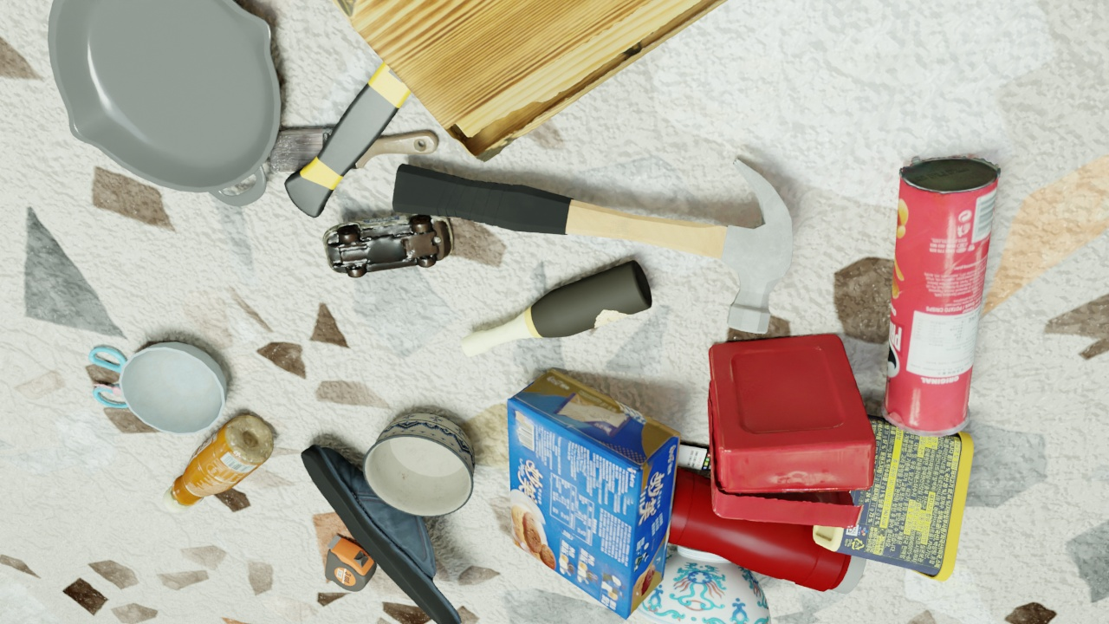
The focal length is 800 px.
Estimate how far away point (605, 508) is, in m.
0.75
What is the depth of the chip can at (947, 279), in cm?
65.6
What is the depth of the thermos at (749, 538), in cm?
80.9
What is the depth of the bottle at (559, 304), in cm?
72.6
